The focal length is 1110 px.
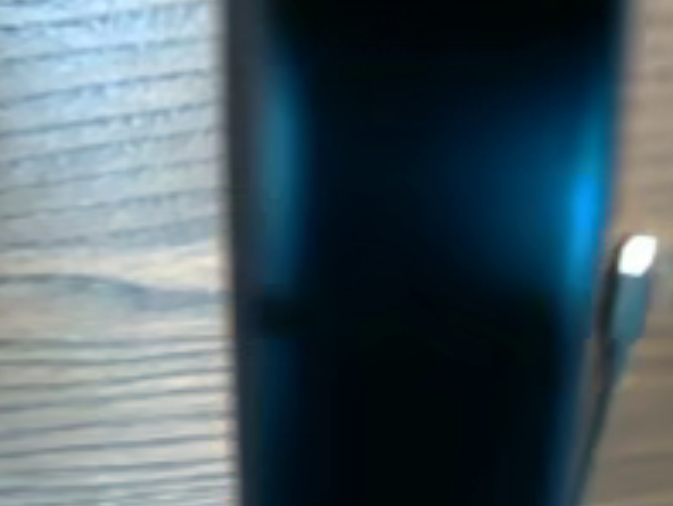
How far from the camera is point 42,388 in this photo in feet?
0.84

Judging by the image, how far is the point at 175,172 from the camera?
0.26 m

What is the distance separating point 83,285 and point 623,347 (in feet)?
0.50

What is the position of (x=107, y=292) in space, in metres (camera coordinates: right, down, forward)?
(-0.054, 0.009, 0.259)

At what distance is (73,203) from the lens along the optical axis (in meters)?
0.25

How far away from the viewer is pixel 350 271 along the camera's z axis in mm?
44

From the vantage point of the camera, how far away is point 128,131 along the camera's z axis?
25.6 cm

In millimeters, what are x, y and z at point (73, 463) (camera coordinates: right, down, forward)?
(-63, 50, 261)

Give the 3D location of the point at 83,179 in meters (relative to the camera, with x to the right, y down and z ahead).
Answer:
(-0.057, -0.016, 0.253)

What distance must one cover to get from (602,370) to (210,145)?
0.432 feet

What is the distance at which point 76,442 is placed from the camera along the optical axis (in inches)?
10.26

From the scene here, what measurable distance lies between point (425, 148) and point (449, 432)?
0.039ft

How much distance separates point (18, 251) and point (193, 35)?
6.3 cm

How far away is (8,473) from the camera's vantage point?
25.5cm

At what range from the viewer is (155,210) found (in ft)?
0.86

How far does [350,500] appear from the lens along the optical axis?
0.05 m
